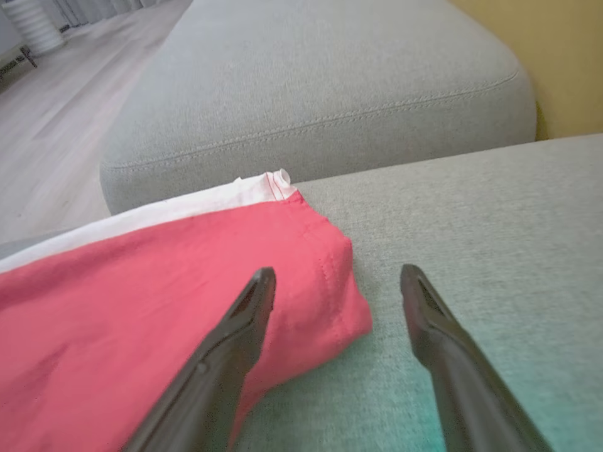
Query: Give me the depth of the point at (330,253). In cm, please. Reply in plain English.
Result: Around 13.3cm.
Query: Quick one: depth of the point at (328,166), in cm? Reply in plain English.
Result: Roughly 35.9cm from the viewpoint.
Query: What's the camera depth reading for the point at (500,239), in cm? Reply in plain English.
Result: Maybe 14.6cm.
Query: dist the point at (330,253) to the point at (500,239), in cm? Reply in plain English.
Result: roughly 8.9cm
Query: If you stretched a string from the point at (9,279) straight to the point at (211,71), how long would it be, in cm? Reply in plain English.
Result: Straight line: 34.3cm.
